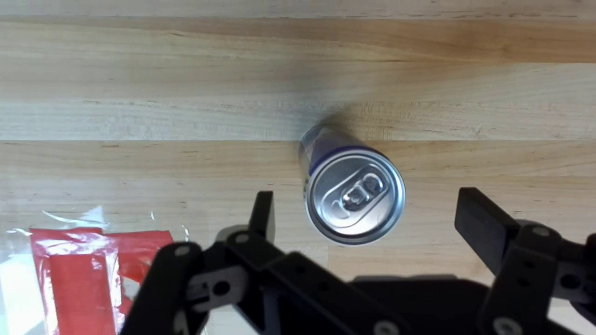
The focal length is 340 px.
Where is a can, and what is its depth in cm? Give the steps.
Pixel: (355, 187)
Opposite edges: (319, 231), (369, 147)
Apparent size = √((369 − 319)² + (231 − 147)²) = 98 px
Real size ≈ 5.2 cm
Distance from the camera = focal length × real size ÷ apparent size = 340 × 5.2 ÷ 98 = 18.0 cm
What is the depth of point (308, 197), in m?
0.178
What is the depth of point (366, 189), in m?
0.174
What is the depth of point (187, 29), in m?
0.278
